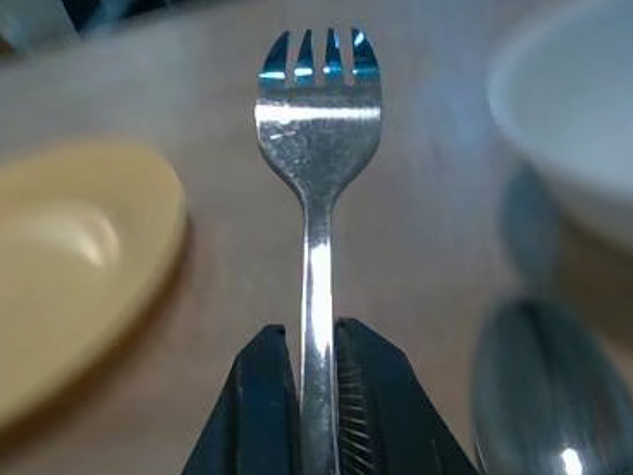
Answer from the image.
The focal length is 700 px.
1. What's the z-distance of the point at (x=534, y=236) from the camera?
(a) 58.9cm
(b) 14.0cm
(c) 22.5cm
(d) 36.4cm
(c) 22.5cm
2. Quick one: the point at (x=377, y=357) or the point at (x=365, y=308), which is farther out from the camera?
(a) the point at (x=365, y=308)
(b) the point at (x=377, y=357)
(a) the point at (x=365, y=308)
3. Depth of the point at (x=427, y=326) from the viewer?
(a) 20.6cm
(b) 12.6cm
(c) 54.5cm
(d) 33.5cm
(a) 20.6cm
